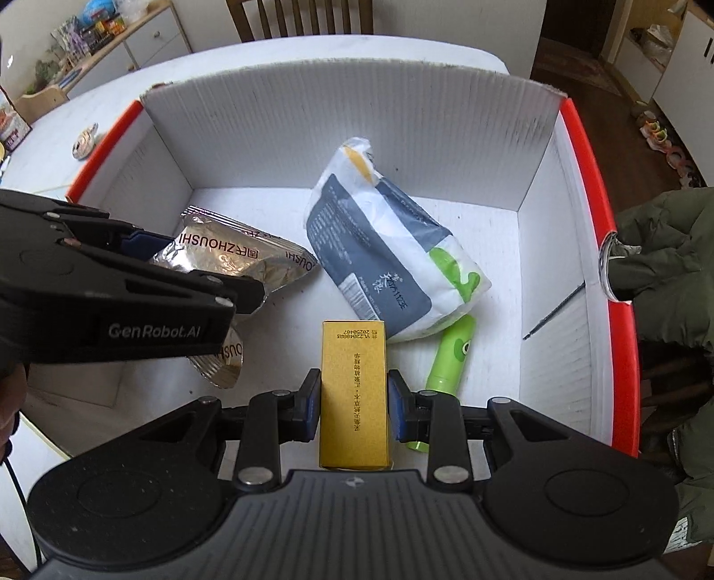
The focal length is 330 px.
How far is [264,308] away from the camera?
214 mm

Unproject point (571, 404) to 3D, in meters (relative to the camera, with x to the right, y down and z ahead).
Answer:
(0.089, 0.044, 0.111)

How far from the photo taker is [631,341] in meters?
0.081

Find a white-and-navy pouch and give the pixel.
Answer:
[383,249]

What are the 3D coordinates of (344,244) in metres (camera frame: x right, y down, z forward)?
(-0.006, -0.030, 0.190)

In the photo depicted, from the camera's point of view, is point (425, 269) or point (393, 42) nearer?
point (425, 269)

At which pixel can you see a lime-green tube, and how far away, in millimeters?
(448, 357), 175 millimeters

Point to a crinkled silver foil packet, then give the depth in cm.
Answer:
(232,258), 16.7 cm

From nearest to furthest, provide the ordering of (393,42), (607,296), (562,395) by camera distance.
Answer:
(607,296) < (562,395) < (393,42)

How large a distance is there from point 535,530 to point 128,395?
0.830ft

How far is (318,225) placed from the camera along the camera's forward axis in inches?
7.92

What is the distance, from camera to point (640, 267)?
400mm

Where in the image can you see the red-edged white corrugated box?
[348, 133]

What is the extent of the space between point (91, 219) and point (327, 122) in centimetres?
15.0

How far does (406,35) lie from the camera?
2.847 ft

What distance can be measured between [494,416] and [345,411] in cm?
6.6

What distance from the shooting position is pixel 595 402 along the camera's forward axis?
9.2 cm

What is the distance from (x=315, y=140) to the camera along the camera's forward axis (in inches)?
8.06

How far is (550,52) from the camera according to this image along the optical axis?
162.3 centimetres

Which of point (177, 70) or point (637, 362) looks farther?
point (177, 70)

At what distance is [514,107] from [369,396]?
0.553ft
